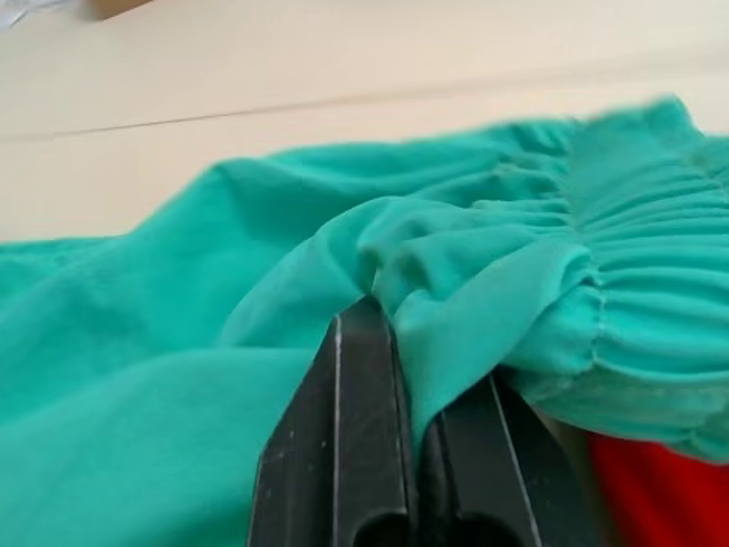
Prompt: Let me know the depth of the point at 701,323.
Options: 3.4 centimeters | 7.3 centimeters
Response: 7.3 centimeters

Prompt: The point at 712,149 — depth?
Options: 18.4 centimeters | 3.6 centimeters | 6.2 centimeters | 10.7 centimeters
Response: 10.7 centimeters

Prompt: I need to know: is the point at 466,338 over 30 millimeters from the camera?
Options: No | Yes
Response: Yes

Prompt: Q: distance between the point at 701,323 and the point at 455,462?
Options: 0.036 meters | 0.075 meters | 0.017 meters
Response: 0.036 meters

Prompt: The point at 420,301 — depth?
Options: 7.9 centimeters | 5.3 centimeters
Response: 7.9 centimeters

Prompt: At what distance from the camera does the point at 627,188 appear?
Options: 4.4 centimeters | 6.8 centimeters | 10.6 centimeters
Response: 10.6 centimeters

